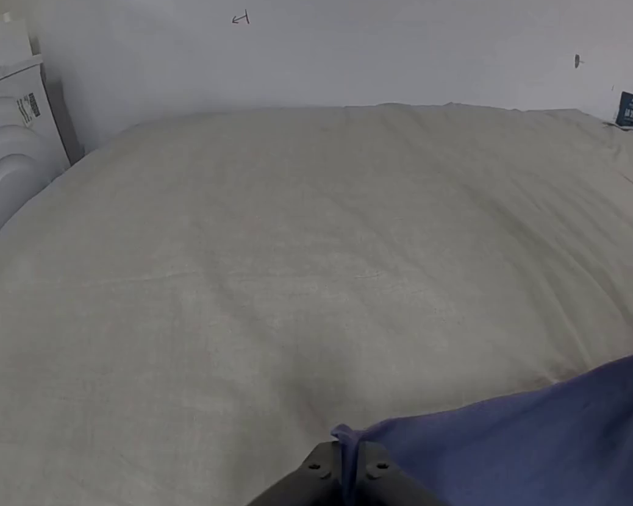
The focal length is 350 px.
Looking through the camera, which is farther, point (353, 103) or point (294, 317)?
point (353, 103)

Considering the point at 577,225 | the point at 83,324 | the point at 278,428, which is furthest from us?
the point at 577,225

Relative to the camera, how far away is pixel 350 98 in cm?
91.7

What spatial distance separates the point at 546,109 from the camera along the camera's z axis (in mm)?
872

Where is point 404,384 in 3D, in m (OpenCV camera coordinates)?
(0.057, 0.086, 0.209)

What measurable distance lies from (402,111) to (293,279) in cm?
61.4

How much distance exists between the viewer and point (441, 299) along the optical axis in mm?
265

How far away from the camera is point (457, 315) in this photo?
9.82 inches

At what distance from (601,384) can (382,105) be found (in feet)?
2.61

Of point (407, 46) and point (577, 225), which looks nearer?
point (577, 225)

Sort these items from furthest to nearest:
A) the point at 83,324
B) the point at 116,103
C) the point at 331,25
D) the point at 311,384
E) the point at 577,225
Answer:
the point at 116,103 > the point at 331,25 > the point at 577,225 > the point at 83,324 > the point at 311,384

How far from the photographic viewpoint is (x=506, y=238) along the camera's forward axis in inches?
12.60

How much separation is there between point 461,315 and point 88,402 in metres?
0.30

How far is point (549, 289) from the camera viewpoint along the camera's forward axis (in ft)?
0.85

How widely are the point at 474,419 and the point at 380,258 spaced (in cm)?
17.8

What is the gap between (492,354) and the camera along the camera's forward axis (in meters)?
0.22

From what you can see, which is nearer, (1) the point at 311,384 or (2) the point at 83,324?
(1) the point at 311,384

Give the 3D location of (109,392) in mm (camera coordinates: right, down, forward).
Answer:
(-162, 101, 222)

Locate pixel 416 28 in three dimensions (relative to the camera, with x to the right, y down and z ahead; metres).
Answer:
(0.250, -0.613, 0.786)

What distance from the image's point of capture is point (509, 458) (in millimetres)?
148

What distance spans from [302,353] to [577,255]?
0.958 ft

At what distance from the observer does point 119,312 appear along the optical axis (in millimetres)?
290

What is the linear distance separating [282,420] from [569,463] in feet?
0.60
